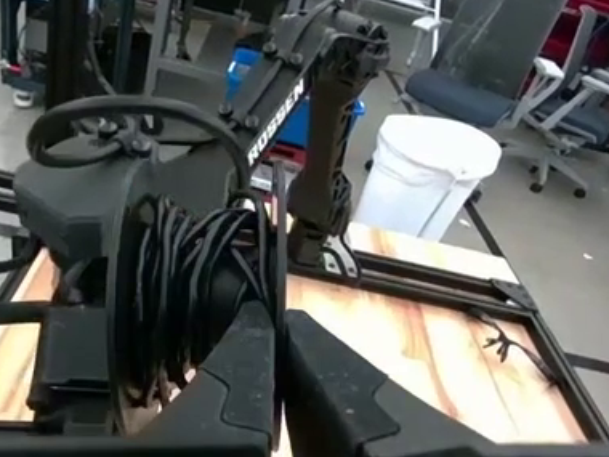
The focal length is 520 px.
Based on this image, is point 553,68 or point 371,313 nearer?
point 371,313

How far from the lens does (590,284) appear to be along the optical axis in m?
2.747

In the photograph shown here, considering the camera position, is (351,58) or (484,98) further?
(484,98)

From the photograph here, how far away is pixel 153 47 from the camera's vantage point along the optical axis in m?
2.384

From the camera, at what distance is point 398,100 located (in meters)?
4.097

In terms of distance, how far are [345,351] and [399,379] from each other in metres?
0.619

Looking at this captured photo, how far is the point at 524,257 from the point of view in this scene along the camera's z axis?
109.26 inches

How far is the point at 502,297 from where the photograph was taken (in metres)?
0.870

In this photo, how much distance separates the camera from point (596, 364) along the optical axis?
2218mm

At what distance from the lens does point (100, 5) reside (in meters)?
2.263

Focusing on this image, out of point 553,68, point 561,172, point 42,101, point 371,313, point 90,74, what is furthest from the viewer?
point 561,172

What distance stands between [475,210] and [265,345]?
3.107 metres

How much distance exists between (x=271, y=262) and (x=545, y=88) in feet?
10.874

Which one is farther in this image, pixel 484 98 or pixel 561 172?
pixel 561 172

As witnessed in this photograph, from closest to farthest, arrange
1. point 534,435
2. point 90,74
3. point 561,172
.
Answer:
point 90,74 < point 534,435 < point 561,172

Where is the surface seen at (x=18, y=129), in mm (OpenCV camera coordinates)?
(-1327, -464, 2246)

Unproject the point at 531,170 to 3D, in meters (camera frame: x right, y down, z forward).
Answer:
(1.531, -0.393, 3.827)

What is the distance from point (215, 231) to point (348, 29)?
418 millimetres

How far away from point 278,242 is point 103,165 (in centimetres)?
17.4

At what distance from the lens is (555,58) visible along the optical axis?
3551 millimetres

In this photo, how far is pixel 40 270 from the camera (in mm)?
614

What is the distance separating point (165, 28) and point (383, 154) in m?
1.208

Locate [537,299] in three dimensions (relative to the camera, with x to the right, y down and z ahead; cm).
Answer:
(102.7, 31.9, 248.4)
